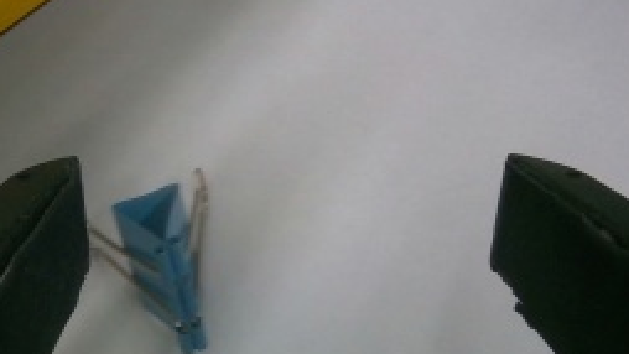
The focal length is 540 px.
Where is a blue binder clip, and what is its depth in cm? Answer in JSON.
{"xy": [159, 248], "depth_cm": 13.9}
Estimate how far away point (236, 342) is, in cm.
17.1
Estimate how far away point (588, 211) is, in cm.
7.6
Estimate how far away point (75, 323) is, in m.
0.169
